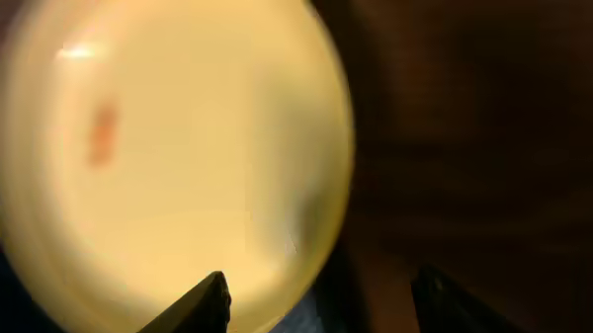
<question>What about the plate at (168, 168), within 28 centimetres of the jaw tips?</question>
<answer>Yes</answer>
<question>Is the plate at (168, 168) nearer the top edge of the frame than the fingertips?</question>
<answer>Yes</answer>
